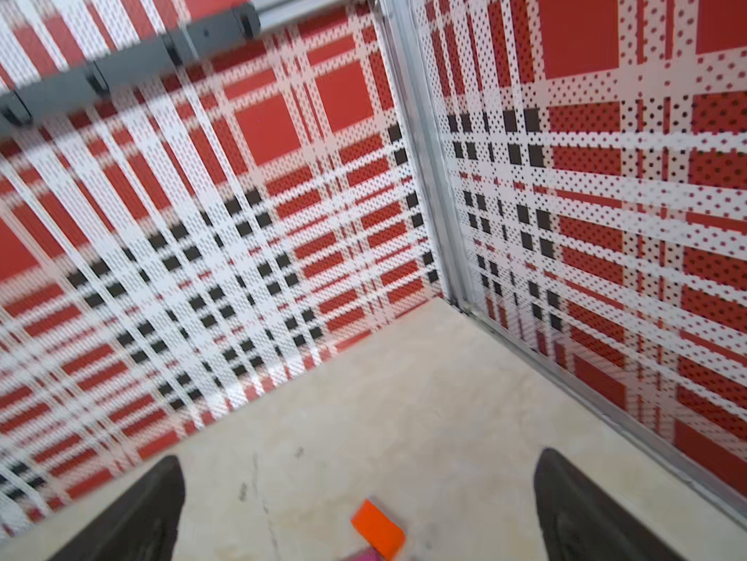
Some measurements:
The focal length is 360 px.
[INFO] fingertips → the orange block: 296 mm
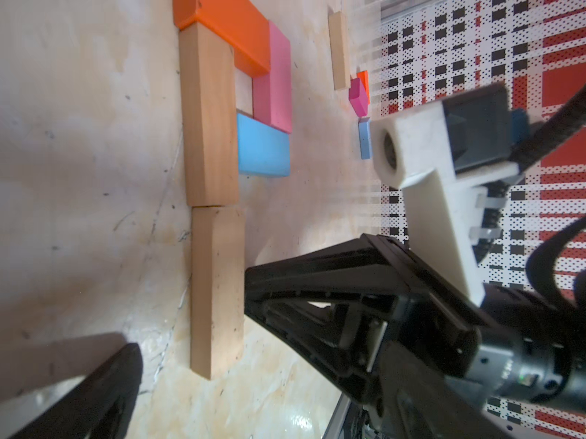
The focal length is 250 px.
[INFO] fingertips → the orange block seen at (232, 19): 146 mm
